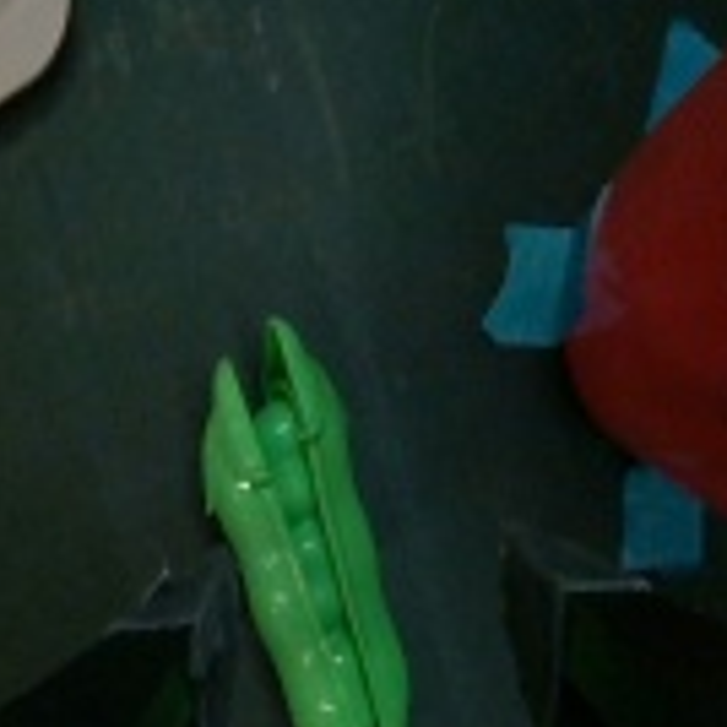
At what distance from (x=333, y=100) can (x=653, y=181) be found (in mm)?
89

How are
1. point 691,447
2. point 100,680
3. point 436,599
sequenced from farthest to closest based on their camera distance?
point 436,599
point 691,447
point 100,680

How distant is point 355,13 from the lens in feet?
0.778

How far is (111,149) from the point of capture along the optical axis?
22.3 centimetres

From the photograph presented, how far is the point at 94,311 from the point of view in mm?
219

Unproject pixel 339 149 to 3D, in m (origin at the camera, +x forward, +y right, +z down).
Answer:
(0.233, -0.007, -0.042)

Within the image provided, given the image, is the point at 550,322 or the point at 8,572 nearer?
the point at 8,572

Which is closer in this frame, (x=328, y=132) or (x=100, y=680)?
(x=100, y=680)

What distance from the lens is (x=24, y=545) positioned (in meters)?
0.211

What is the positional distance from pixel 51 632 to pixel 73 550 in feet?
0.054

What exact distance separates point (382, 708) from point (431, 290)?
0.085 metres

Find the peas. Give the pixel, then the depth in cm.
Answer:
(306,583), 20.0 cm

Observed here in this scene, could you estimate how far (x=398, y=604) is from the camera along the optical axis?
0.741 feet

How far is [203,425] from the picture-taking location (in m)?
0.221

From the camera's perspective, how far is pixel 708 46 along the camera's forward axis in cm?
25.3

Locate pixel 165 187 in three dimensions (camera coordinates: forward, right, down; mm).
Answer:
(225, -52, -34)

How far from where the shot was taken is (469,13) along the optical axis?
0.796ft

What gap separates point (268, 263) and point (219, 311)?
16 millimetres
